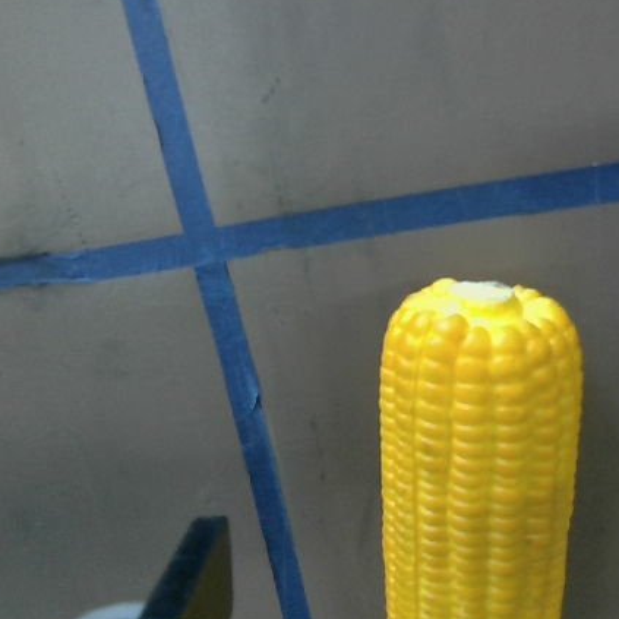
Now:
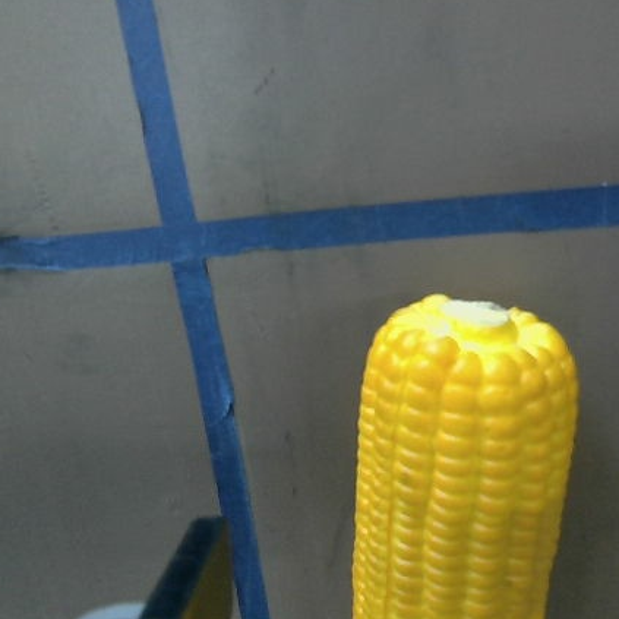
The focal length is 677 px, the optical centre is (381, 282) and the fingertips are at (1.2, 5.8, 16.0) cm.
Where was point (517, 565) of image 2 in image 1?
[536, 524]
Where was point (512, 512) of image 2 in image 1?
[528, 473]
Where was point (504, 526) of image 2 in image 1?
[520, 486]
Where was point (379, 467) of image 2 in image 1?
[401, 441]
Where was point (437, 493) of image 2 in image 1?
[456, 459]
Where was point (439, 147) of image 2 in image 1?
[437, 140]
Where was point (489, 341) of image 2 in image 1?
[496, 316]
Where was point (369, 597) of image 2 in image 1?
[400, 566]
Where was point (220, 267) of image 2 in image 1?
[240, 267]
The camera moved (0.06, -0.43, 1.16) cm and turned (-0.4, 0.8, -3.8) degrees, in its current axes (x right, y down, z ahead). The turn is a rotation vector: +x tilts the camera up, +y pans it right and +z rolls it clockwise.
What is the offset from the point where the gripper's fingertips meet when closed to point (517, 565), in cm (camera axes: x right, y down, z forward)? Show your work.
Match in image 1: (536, 524)
Lens distortion: small
With the camera's turn undone = (536, 524) rotated by (0.4, -0.8, 3.8) degrees = (510, 527)
Parallax in y = 527 − 565 = -38 px
Pixels from centre = 527 − 282 = 245 px
Depth = (focal length × move down − pixels from centre × move ahead) / parallax = (677 × (-0.43) − 245 × 1.16) / (-38) = (-291.11 − 284.2) / (-38) = -575.31 / (-38) = 15.1 cm
Right of the camera = (x − centre x) × depth / focal length = (517 − 381) × 15.1 / 677 = 3.0 cm
Down from the camera = (y − centre y) × depth / focal length = (565 − 282) × 15.1 / 677 = 6.3 cm
Offset = (right, down, depth) − fingertips = (3.0, 6.3, 15.1) − (1.2, 5.8, 16.0) = (1.8, 0.5, -0.9) cm
If I closed now, would that point be between the fingertips? yes
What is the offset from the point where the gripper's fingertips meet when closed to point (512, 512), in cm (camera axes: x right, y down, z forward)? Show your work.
Match in image 1: (528, 473)
Lens distortion: small
With the camera's turn undone = (528, 473) rotated by (0.4, -0.8, 3.8) degrees = (505, 476)
Parallax in y = 476 − 512 = -36 px
Pixels from centre = 476 − 282 = 194 px
Depth = (focal length × move down − pixels from centre × move ahead) / parallax = (677 × (-0.43) − 194 × 1.16) / (-36) = (-291.11 − 225.04) / (-36) = -516.15 / (-36) = 14.3 cm
Right of the camera = (x − centre x) × depth / focal length = (512 − 381) × 14.3 / 677 = 2.8 cm
Down from the camera = (y − centre y) × depth / focal length = (512 − 282) × 14.3 / 677 = 4.9 cm
Offset = (right, down, depth) − fingertips = (2.8, 4.9, 14.3) − (1.2, 5.8, 16.0) = (1.6, -0.9, -1.7) cm
If I closed now, would that point be between the fingertips? maybe
